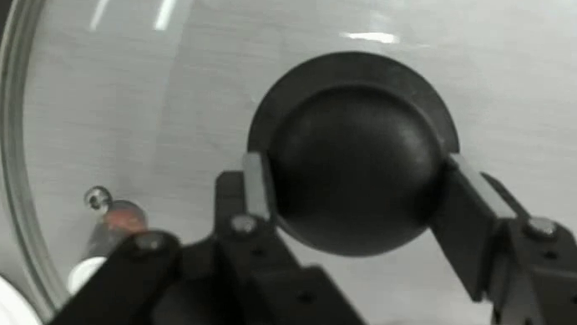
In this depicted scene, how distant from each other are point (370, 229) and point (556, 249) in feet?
0.149

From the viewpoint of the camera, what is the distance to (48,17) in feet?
0.671

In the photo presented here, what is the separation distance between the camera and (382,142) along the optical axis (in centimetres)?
15.3

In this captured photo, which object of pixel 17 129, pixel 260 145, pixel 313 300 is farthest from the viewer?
pixel 17 129

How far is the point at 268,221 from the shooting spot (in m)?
0.130

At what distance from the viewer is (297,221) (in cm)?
15.9

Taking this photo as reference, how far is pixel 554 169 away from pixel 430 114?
0.359 meters

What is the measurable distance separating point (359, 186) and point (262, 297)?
0.061 metres

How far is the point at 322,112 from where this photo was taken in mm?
154

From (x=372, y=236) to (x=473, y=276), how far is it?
0.083 ft

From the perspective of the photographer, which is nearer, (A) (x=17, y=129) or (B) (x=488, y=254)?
(B) (x=488, y=254)

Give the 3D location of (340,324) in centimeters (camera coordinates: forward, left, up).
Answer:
(9.4, -0.7, -2.4)

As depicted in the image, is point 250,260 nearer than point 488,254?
Yes

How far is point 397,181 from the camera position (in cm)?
15.5

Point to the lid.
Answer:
(136,98)

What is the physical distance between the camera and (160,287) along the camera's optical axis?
10.6 cm

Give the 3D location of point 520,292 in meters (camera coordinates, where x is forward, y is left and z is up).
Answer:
(0.116, -0.041, -0.023)

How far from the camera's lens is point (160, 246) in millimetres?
115
